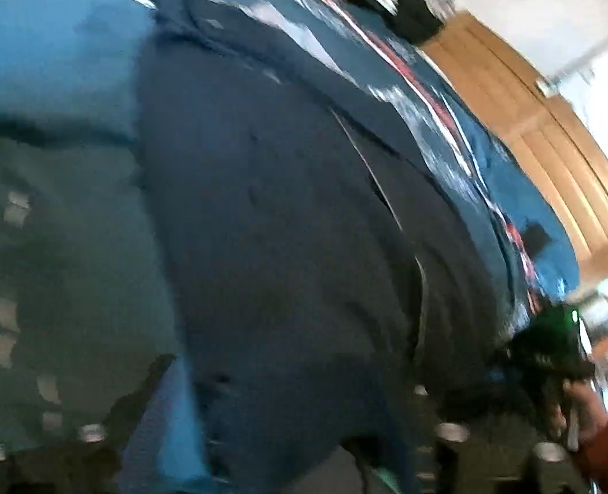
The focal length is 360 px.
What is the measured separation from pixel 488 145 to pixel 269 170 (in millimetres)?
900

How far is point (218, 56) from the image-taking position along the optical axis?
29.3cm

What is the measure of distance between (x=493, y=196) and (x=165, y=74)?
0.887 meters

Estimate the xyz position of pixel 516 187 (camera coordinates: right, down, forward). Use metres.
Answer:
(0.594, -0.175, 0.857)

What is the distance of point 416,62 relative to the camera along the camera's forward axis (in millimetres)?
1180

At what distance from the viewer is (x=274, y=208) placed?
8.94 inches

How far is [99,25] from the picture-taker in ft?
0.691

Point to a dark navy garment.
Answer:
(276, 232)

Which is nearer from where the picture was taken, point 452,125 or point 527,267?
point 527,267

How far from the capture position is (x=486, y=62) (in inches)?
51.87

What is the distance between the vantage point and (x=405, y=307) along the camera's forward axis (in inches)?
11.07

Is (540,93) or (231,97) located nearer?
(231,97)

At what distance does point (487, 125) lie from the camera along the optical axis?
1287 mm

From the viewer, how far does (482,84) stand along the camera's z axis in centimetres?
132.2

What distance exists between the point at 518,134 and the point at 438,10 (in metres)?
0.760

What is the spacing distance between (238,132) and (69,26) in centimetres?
16.5

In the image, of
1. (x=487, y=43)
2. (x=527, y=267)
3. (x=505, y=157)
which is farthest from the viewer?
(x=487, y=43)

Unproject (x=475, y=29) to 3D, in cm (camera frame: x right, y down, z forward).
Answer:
(86.7, -108.5, 136.8)
